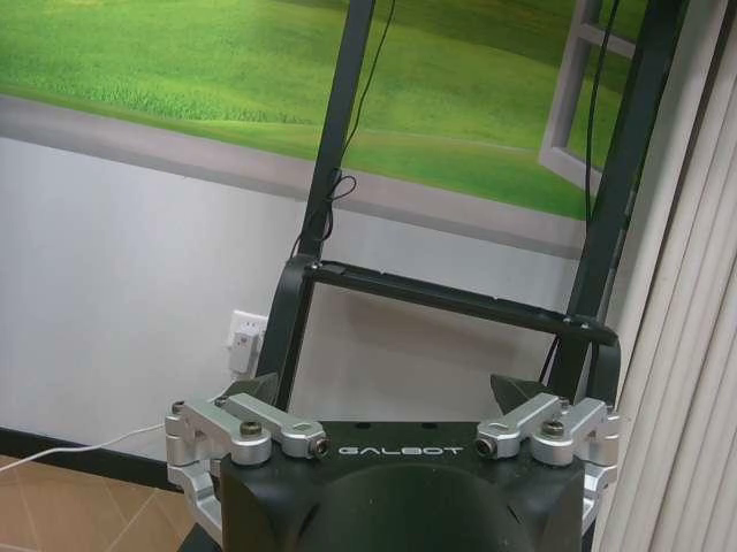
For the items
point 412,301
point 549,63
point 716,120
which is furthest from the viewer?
point 549,63

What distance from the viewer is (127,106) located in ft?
3.038

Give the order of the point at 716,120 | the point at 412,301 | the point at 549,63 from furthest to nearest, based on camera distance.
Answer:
the point at 549,63
the point at 716,120
the point at 412,301

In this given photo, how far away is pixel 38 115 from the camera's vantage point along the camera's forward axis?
36.56 inches

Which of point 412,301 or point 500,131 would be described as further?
point 500,131

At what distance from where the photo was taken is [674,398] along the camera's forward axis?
83.1 cm

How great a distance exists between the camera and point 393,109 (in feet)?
3.028

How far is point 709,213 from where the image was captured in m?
0.802

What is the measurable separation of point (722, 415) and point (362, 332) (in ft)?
2.300

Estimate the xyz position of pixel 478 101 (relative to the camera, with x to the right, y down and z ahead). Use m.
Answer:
(0.238, -0.365, 0.920)

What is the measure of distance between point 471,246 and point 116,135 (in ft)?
2.549

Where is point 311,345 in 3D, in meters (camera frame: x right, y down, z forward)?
(-0.110, 0.144, 0.976)

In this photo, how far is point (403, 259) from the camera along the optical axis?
95.8cm

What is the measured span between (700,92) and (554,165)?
0.874 ft

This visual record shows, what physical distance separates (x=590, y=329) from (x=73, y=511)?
100.8 cm

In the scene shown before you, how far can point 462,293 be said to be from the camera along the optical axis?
877mm

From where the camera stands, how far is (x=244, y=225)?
0.951 m

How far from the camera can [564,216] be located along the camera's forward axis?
0.945 m

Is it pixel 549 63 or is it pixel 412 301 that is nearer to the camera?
pixel 412 301

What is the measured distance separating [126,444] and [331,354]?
0.505 metres

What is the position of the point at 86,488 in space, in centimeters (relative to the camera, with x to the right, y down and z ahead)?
(-58.7, 44.7, 95.4)

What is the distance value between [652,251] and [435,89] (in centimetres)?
52.0

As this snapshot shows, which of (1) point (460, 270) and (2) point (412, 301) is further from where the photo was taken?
(1) point (460, 270)
